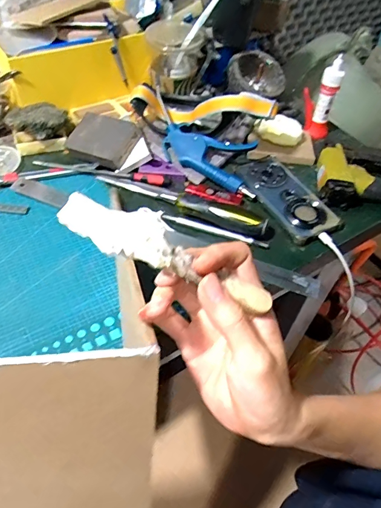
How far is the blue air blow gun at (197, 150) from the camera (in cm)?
57.5
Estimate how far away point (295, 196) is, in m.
0.546
